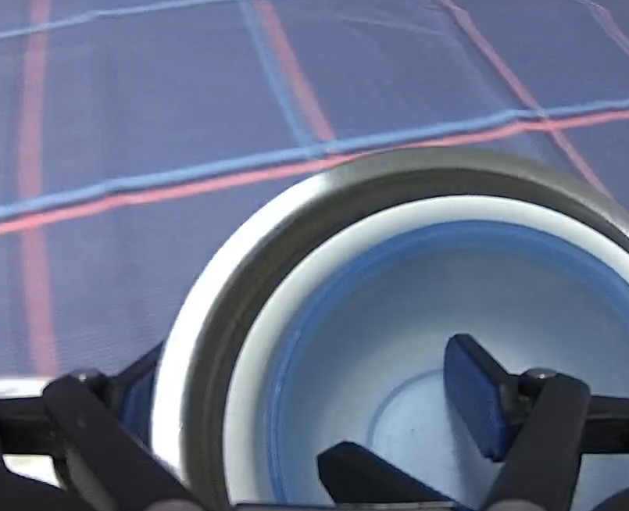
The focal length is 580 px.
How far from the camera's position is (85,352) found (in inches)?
8.65

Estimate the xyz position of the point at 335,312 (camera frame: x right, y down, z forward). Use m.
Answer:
(0.005, 0.013, 0.131)

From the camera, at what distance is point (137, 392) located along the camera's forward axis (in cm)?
11.8

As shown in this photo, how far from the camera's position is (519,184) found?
0.450ft

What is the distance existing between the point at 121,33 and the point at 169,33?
32 mm

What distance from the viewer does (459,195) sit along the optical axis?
0.454 feet

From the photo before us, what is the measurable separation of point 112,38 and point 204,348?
295 mm

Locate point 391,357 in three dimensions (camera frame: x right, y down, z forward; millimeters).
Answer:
(19, 26, 144)

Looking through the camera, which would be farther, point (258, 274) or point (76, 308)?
point (76, 308)

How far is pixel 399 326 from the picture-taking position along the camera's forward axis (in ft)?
0.469

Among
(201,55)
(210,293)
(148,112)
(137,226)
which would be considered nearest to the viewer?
(210,293)

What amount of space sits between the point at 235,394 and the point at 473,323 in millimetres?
68

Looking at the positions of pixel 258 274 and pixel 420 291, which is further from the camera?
pixel 420 291

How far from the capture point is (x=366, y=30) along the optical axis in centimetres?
37.2

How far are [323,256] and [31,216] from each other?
0.187 m

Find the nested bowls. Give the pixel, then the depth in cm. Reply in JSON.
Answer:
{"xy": [456, 311], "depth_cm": 14.7}

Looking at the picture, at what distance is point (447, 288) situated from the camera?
0.472ft

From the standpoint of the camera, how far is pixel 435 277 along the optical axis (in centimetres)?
14.2
